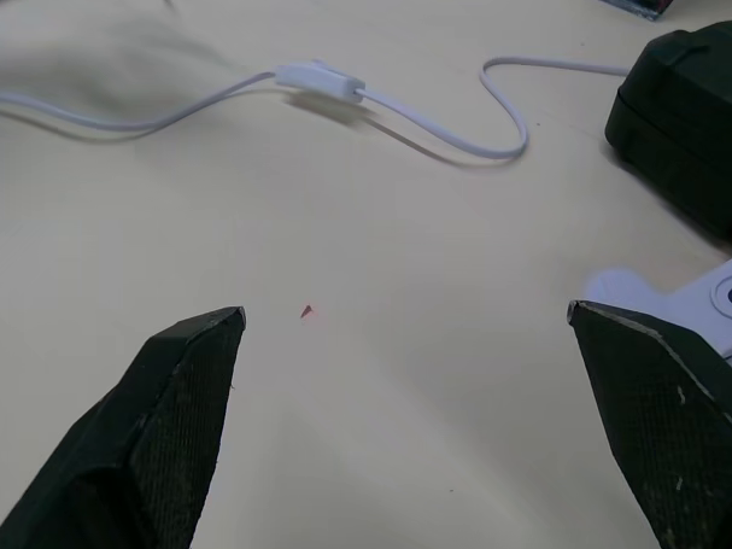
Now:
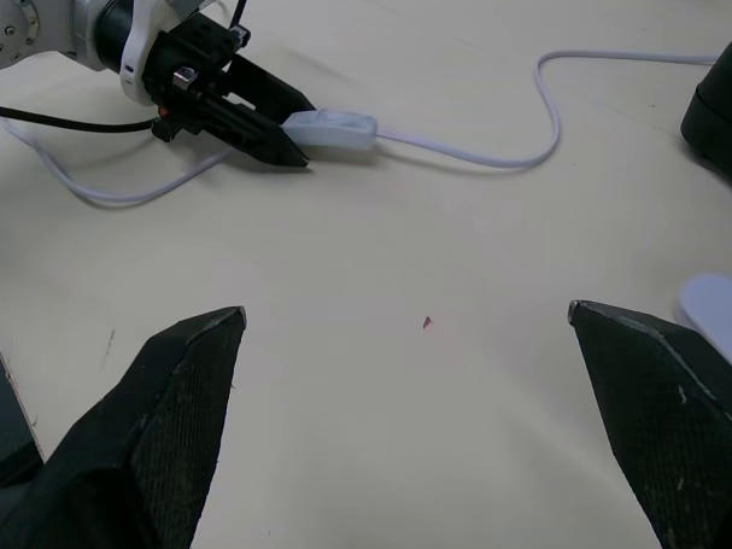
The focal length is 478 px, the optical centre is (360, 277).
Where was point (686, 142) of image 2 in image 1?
[610, 146]
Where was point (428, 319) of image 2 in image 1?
[309, 308]
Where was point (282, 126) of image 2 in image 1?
moved
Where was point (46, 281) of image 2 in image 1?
out of view
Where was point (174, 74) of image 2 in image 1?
moved
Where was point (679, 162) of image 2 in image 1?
[603, 165]
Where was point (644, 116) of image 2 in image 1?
[572, 120]
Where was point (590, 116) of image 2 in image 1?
[517, 116]
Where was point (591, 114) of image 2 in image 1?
[519, 114]
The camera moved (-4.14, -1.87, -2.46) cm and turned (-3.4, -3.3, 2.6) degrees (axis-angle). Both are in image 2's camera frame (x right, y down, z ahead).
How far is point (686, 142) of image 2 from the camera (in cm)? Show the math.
In image 1: (610, 146)
Lens distortion: small
Without the rotation = (610, 146) rotated by (3.4, 3.3, -2.6) degrees = (644, 98)
Parallax in y = 98 − 142 = -44 px
Pixels from centre = 98 − 277 = -179 px
Depth = (focal length × move down − pixels from centre × move ahead) / parallax = (478 × (-1.87) − (-179) × (-2.46)) / (-44) = (-893.86 − 440.34) / (-44) = -1334.2 / (-44) = 30.3 cm
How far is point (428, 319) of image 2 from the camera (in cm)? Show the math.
In image 1: (309, 308)
Lens distortion: small
Without the rotation = (309, 308) rotated by (3.4, 3.3, -2.6) degrees = (338, 281)
Parallax in x = 338 − 428 = -90 px
Pixels from centre = 338 − 360 = -22 px
Depth = (focal length × move right − pixels from centre × move ahead) / parallax = (478 × (-4.14) − (-22) × (-2.46)) / (-90) = (-1978.92 − 54.12) / (-90) = -2033.04 / (-90) = 22.6 cm
